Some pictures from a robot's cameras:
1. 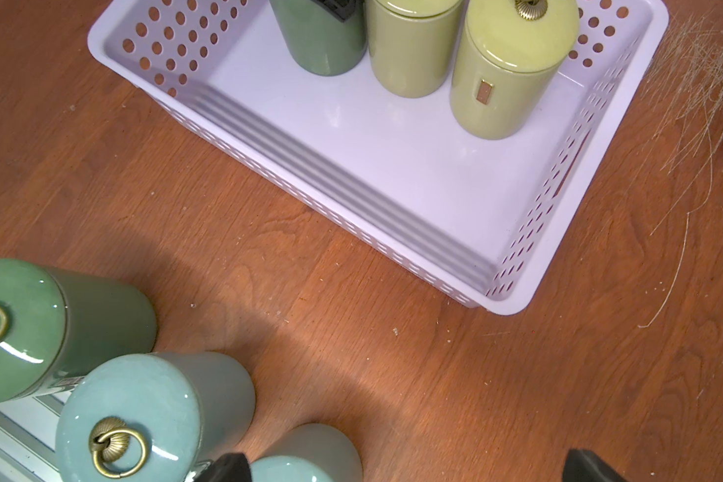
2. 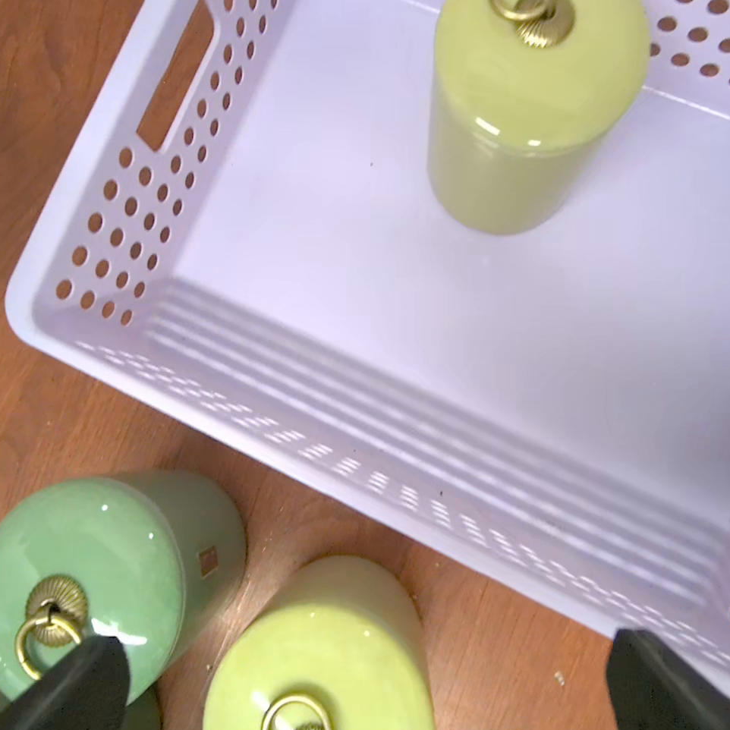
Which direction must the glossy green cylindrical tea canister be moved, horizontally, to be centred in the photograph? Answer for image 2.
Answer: Left
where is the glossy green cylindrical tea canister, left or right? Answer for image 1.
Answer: Left
